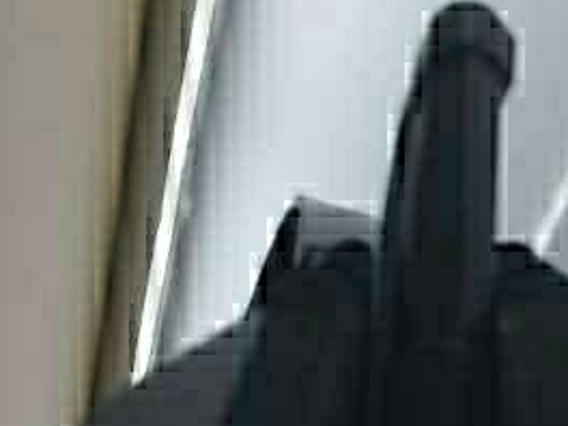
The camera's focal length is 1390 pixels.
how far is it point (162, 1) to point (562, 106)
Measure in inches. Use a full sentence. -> The estimated distance from point (562, 106) to point (162, 1) is 7.7 in.
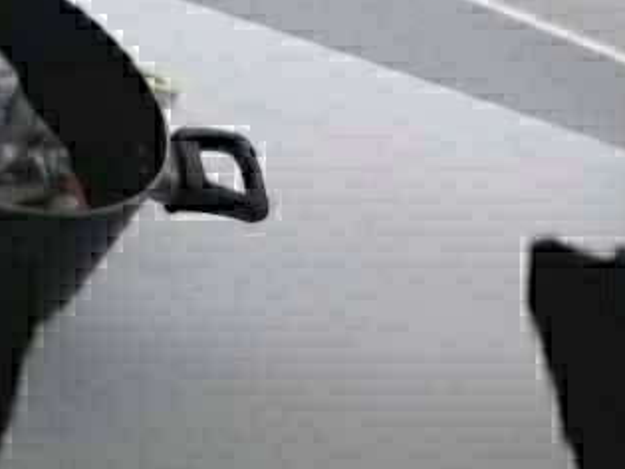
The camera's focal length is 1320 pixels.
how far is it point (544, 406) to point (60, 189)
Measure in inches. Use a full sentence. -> The estimated distance from point (60, 189) to point (544, 406) is 14.8 in.
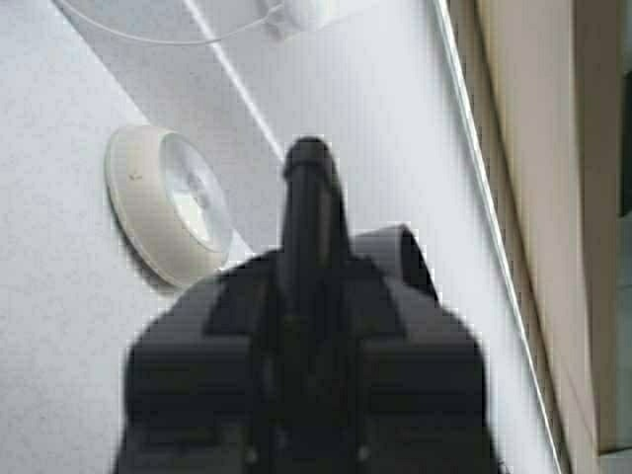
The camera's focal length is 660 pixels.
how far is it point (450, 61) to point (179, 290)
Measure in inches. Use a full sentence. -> The estimated distance from point (179, 290) to point (450, 61) is 12.6 in.
